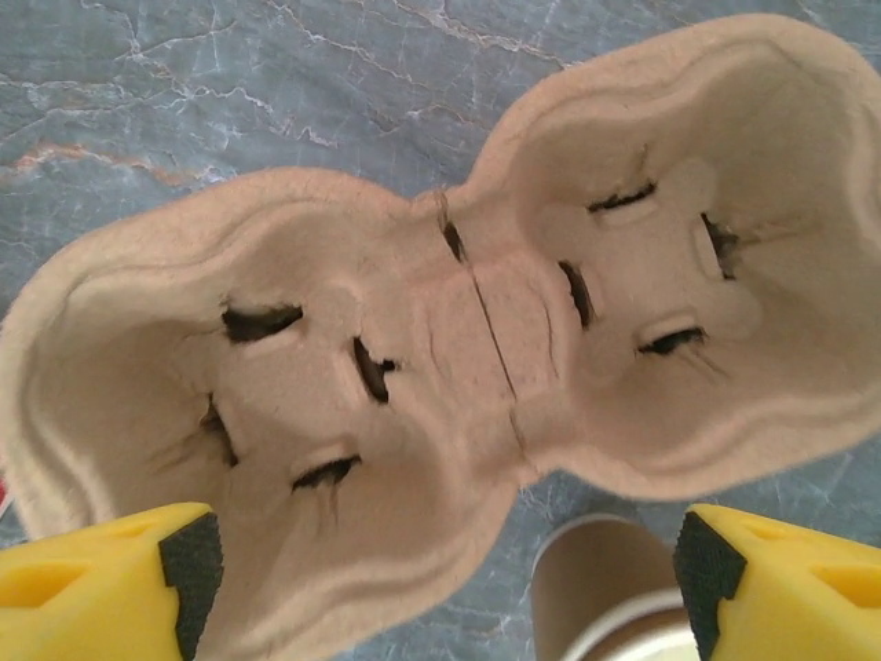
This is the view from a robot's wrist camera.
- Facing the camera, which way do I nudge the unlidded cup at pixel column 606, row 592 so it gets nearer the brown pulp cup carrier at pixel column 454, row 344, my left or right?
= right
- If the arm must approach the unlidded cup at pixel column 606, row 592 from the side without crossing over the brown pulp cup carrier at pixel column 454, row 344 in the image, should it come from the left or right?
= right
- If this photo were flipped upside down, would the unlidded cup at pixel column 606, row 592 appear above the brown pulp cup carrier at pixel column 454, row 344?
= yes
